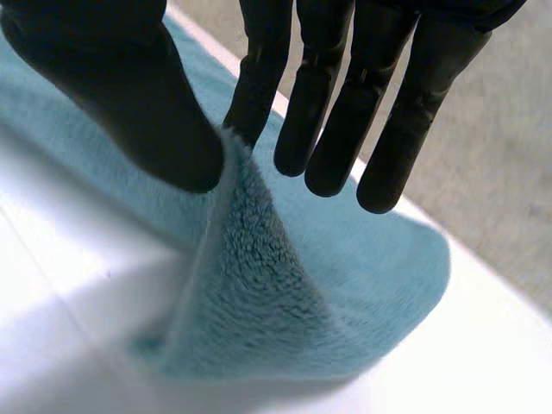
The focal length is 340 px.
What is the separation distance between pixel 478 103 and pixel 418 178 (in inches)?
5.57

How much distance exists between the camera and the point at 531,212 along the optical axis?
49.8 cm

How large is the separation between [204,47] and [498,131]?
1.775 feet

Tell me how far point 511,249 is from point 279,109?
0.442 m

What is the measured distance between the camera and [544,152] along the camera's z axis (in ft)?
1.567

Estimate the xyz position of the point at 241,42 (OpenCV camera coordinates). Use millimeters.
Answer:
(-64, -336, 704)

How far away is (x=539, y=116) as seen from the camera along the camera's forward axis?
0.474 meters

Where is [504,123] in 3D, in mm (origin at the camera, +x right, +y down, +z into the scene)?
(341, -119, 497)

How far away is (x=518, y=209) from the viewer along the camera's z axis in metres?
0.506

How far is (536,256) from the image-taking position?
0.504m

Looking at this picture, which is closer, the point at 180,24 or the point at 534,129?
the point at 534,129

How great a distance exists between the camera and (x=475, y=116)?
0.514 meters

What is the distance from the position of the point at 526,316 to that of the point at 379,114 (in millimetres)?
369

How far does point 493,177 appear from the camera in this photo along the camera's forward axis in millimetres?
515

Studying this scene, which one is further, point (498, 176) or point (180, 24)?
point (180, 24)

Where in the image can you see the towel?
[251,285]

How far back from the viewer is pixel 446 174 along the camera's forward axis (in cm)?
54.9

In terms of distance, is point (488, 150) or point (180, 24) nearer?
point (488, 150)
